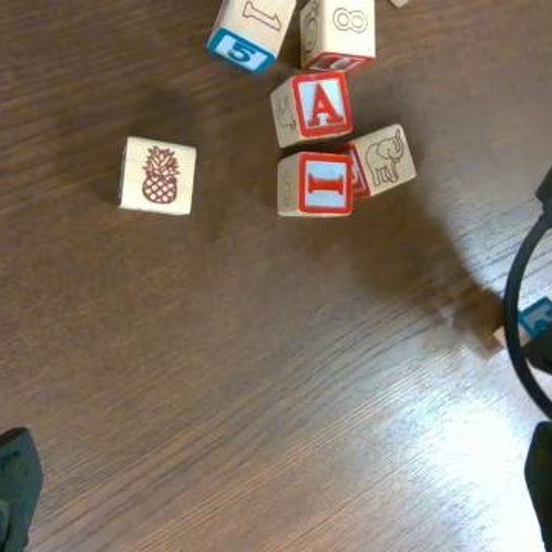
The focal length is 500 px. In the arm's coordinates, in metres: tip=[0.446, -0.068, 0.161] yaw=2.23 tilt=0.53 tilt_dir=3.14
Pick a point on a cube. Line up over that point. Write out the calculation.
Cube: pixel (157, 161)
Where the gripper would land: (169, 326)
Gap right in the image ≈ -0.010 m
Gap up in the image ≈ 0.079 m
Image right, in the arm's axes = (cos(yaw), sin(yaw)) = (cos(2.23), sin(2.23)) = (-0.612, 0.790)
Image up, in the arm's axes = (-sin(yaw), cos(yaw)) = (-0.790, -0.612)
Move = gap right × image right + gap up × image up = -0.010 × (-0.612, 0.790) + 0.079 × (-0.790, -0.612) = (-0.056, -0.056) m
New position = tip + move = (0.446, -0.068) + (-0.056, -0.056) = (0.390, -0.124) m
Distance to move = √((-0.056)² + (-0.056)²) = 0.079 m
Already lined up (within 0.02 m)? 0.079 ≥ 0.02, so no
